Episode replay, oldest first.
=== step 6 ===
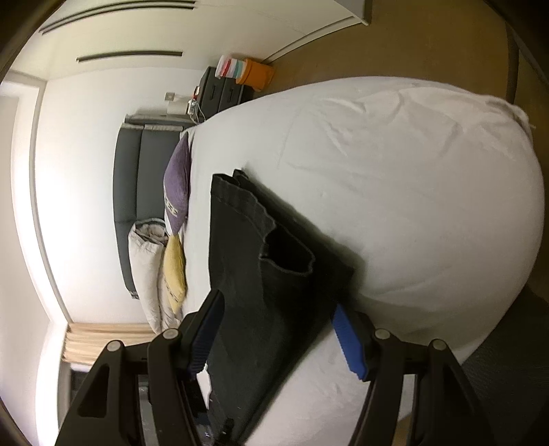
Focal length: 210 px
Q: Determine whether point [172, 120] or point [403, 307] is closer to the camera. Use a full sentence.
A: Of point [172, 120] and point [403, 307], the shallower in depth is point [403, 307].
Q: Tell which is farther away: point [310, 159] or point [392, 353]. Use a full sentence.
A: Of point [310, 159] and point [392, 353], the one sitting further away is point [310, 159].
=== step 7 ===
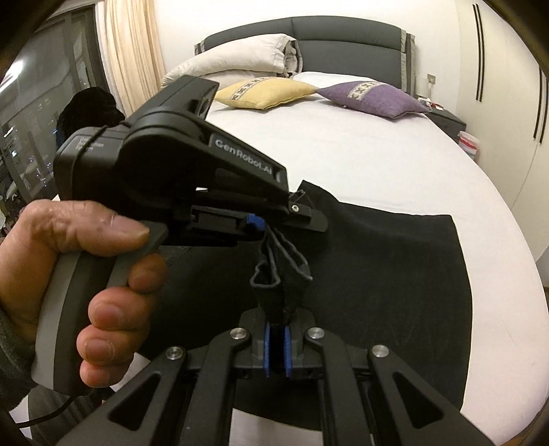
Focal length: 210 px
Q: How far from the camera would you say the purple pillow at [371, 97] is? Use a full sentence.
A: Looking through the camera, the purple pillow at [371, 97] is about 670 mm away.
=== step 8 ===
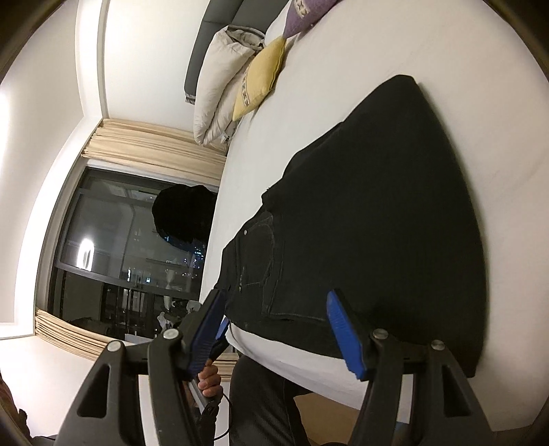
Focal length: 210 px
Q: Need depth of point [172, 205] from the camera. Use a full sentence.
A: Looking through the camera, point [172, 205] is about 1804 mm away.
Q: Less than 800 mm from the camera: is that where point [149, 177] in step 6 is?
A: no
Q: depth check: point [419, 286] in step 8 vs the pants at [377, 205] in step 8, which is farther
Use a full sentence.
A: Given point [419, 286] in step 8 and the pants at [377, 205] in step 8, the farther one from the lens is the pants at [377, 205] in step 8.
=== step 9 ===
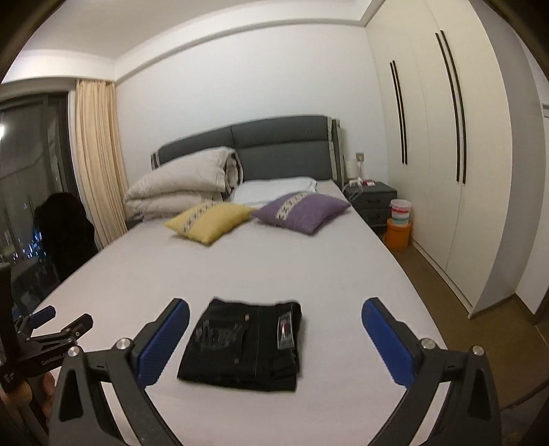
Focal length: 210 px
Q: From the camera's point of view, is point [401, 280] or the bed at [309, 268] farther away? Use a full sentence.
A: Out of the bed at [309, 268] and point [401, 280], the one further from the camera is the bed at [309, 268].
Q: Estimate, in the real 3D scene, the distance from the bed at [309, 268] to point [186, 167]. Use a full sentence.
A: The distance from the bed at [309, 268] to point [186, 167] is 1365 mm.
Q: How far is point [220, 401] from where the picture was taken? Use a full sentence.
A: Relative to the camera, point [220, 401] sits at a depth of 300 mm.
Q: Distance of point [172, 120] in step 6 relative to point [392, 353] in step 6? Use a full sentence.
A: As the crow flies, point [392, 353] in step 6 to point [172, 120] in step 6 is 2215 mm.
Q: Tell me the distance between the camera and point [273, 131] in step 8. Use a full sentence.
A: Point [273, 131] in step 8 has a depth from the camera of 548 mm.
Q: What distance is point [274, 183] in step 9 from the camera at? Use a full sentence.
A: Point [274, 183] in step 9 has a depth from the camera of 1848 mm.
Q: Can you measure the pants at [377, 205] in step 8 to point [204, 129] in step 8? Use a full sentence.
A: Measured in 3D, the distance from the pants at [377, 205] in step 8 to point [204, 129] in step 8 is 1839 mm.
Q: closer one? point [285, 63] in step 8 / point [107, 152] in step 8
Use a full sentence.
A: Comparing point [285, 63] in step 8 and point [107, 152] in step 8, the smaller distance from the camera belongs to point [285, 63] in step 8.
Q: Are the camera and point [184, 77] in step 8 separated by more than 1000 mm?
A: yes
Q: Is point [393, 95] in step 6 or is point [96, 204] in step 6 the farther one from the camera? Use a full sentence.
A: Of the pair point [393, 95] in step 6 and point [96, 204] in step 6, the one farther out is point [96, 204] in step 6.
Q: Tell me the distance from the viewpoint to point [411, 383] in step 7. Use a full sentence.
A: The scene depth at point [411, 383] in step 7 is 50 mm.
